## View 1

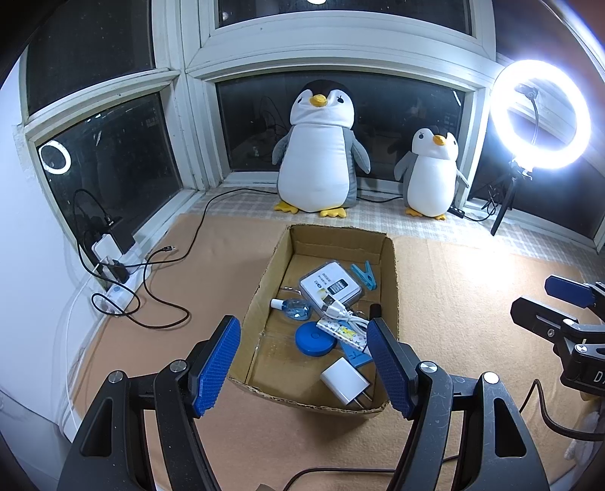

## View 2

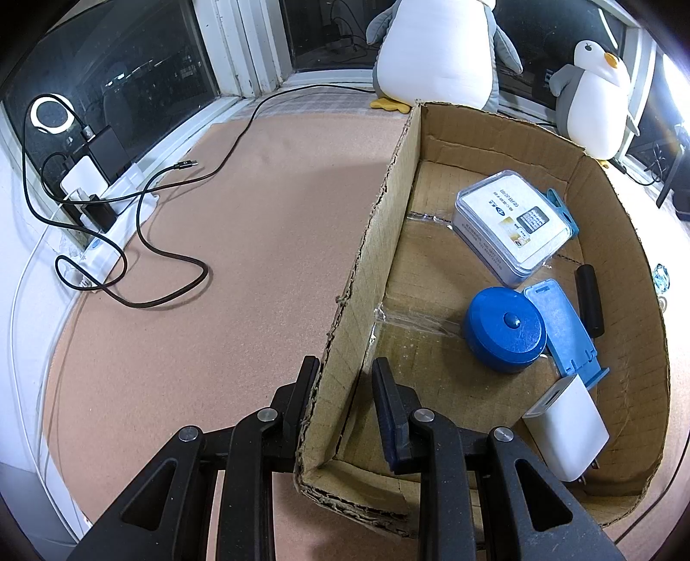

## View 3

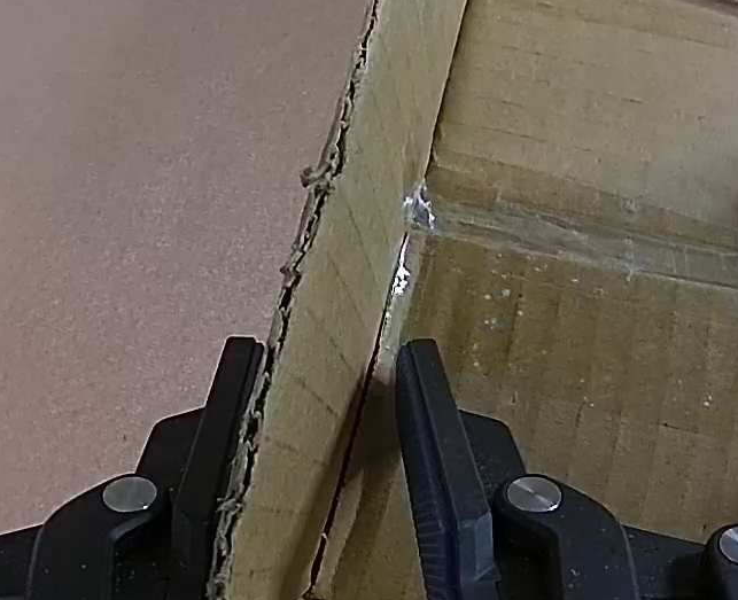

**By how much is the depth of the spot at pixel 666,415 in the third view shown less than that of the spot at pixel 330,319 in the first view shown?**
0.159m.

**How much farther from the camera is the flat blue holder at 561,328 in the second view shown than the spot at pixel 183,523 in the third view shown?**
0.043m.

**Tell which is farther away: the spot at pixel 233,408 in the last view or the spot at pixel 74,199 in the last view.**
The spot at pixel 74,199 in the last view.

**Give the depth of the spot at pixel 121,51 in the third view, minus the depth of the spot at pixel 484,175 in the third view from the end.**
-0.279m.

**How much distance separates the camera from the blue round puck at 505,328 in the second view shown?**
Approximately 0.117m.

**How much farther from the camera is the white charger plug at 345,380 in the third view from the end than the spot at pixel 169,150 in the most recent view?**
0.064m.

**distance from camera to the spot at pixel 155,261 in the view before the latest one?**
Approximately 0.196m.

